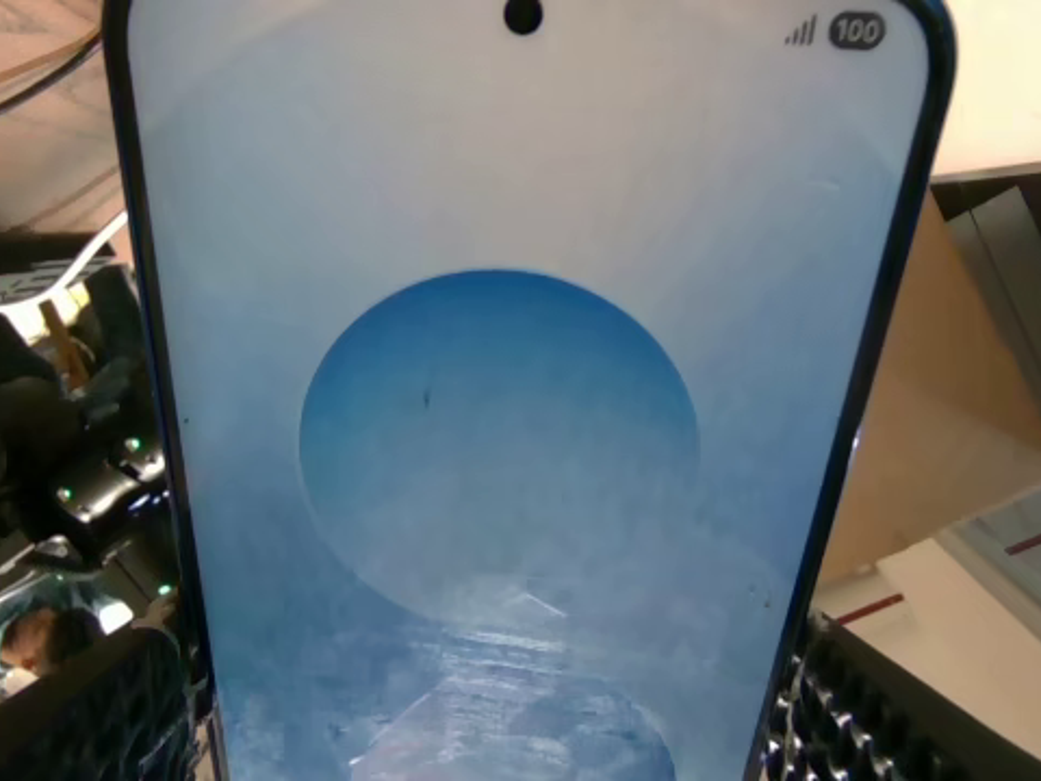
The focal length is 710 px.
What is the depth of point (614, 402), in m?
0.076
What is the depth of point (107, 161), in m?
0.486
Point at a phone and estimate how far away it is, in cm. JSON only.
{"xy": [523, 220], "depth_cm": 6.8}
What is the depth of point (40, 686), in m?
0.068
